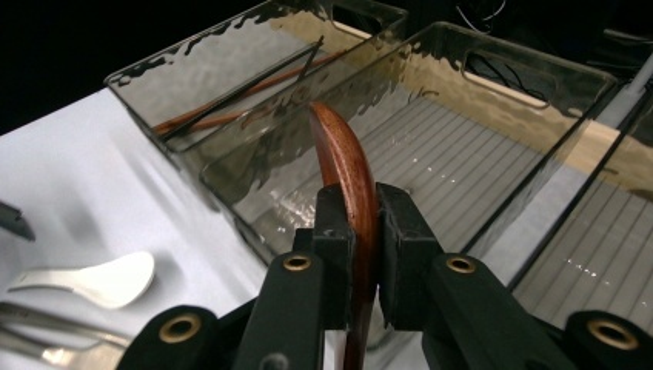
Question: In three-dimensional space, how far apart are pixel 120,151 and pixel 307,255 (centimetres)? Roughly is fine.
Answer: Somewhere around 37 centimetres.

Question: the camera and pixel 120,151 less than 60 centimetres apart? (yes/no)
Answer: yes

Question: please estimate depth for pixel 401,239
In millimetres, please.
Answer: I'd estimate 70 millimetres.

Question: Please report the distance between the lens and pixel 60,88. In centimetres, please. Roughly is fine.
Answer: Around 45 centimetres.

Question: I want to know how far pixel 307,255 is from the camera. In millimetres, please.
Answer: Estimated at 70 millimetres.

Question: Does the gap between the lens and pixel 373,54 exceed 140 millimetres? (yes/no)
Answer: yes

